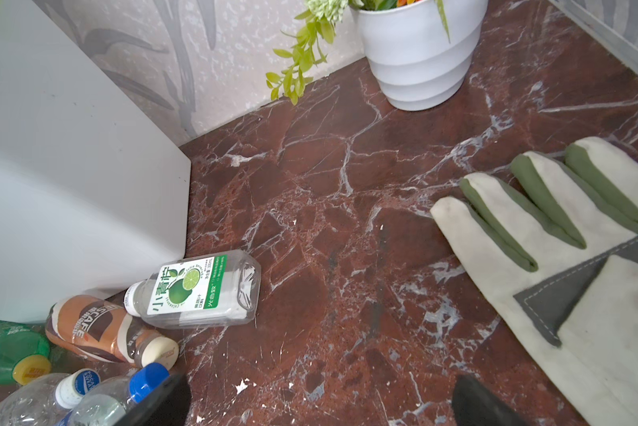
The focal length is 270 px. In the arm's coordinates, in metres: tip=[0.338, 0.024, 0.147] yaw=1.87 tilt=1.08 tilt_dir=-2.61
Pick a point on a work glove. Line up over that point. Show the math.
Work glove: pixel (586, 282)
Spot straight below the gripper: (387, 400)
Error right in the picture ≈ 0.145 m
Error up in the picture ≈ 0.062 m
Picture right, in the arm's axes = (cos(yaw), sin(yaw)) = (cos(1.87), sin(1.87)) = (-0.295, 0.956)
Picture up, in the arm's axes = (-sin(yaw), cos(yaw)) = (-0.956, -0.295)
Move = error right · picture right + error up · picture up = 0.145 · (-0.295, 0.956) + 0.062 · (-0.956, -0.295) = (-0.102, 0.120) m
New position = tip + move = (0.338, 0.024) + (-0.102, 0.120) = (0.236, 0.144) m
Length of the move = √((-0.102)² + 0.120²) = 0.157 m
Lined up before moving (within 0.02 m)? 0.157 ≥ 0.02, so no
